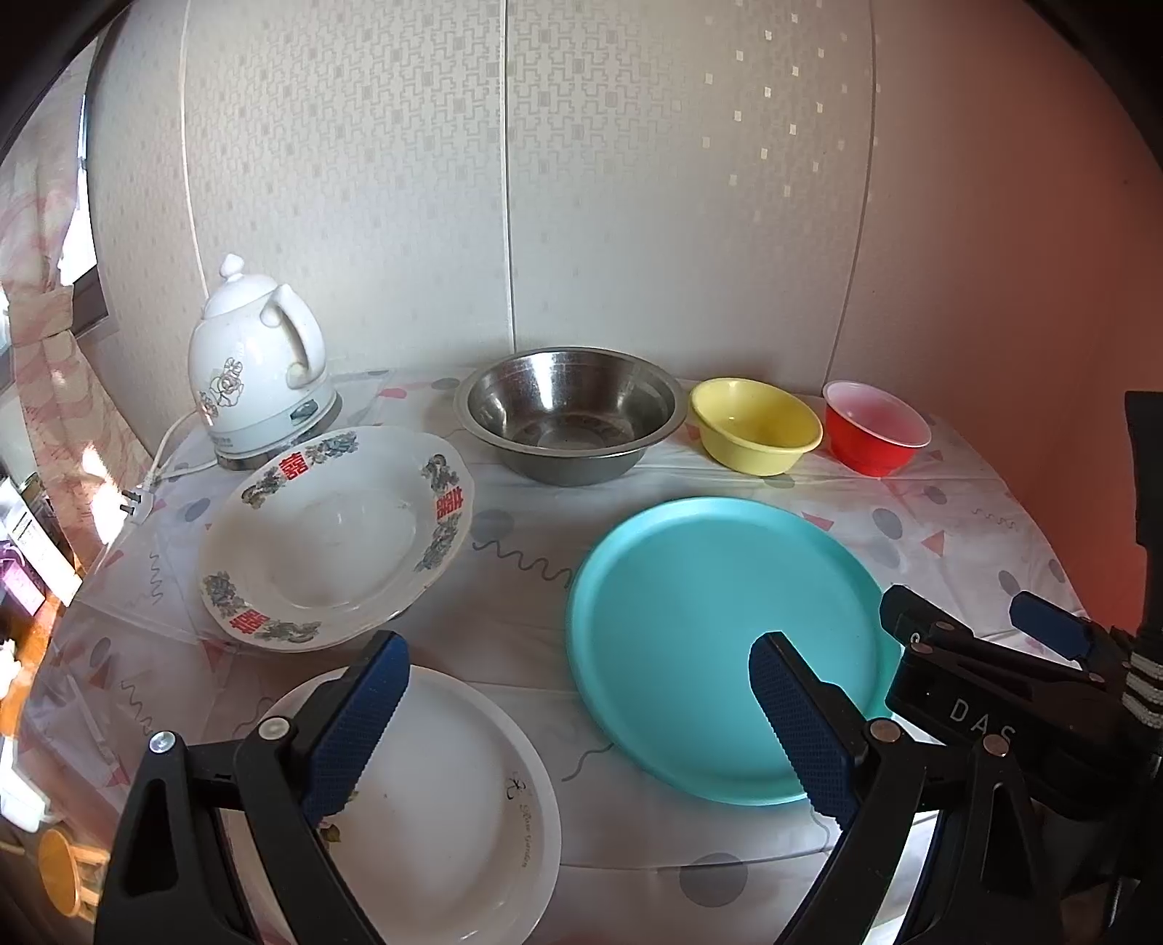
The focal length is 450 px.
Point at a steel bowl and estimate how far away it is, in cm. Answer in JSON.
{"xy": [567, 415], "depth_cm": 40.2}
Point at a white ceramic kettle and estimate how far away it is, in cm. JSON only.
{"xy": [260, 385], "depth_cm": 30.9}
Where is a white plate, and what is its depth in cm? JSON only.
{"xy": [349, 523], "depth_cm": 29.2}
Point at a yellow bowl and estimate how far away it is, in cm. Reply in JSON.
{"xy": [757, 428], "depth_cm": 38.8}
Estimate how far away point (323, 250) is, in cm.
36.7
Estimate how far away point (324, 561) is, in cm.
26.5
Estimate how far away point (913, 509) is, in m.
0.31
